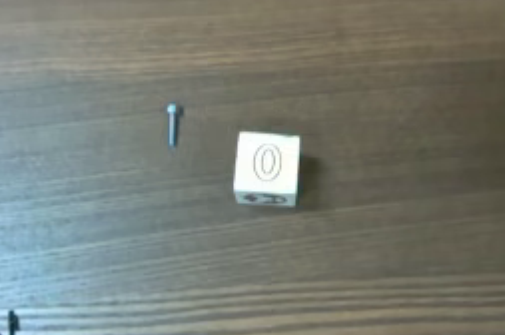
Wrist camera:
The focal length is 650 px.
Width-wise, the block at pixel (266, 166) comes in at 3.0 cm.
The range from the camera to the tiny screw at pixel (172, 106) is 34.9 cm.
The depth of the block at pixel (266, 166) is 31.6 cm.
